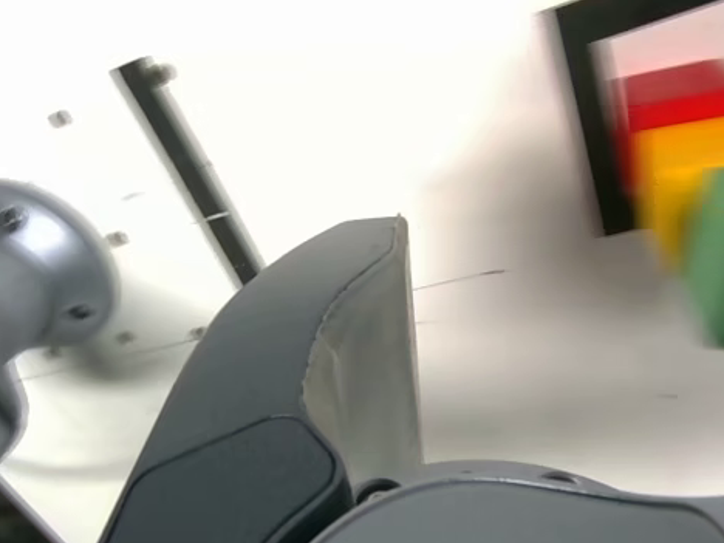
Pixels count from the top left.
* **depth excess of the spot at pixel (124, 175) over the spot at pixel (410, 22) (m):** 0.066
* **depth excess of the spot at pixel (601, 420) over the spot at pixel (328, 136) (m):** 0.055
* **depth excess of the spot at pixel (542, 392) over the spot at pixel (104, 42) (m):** 0.054
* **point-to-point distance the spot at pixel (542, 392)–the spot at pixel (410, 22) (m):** 0.207
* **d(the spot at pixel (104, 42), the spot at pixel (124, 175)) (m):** 0.065
